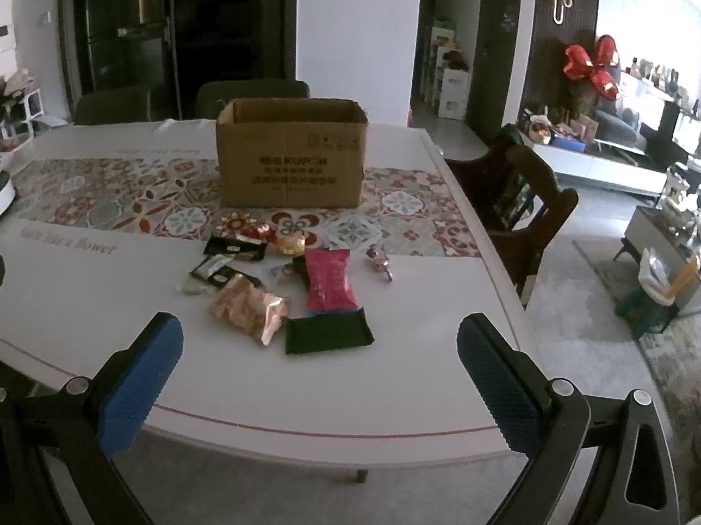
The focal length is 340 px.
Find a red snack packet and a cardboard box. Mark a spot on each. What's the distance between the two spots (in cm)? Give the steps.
Red snack packet: pixel (326, 266), depth ~ 38.3 cm
Cardboard box: pixel (295, 153), depth ~ 49.8 cm
Difference across the image ~ 15.8 cm
Depth difference = 49.8 - 38.3 = 11.5 cm
Total distance = sqrt(difference across the image**2 + depth difference**2) = sqrt(15.8**2 + 11.5**2) = 19.5 cm
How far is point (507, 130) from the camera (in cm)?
76.4
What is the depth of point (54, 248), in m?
0.436
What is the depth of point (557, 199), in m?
0.536
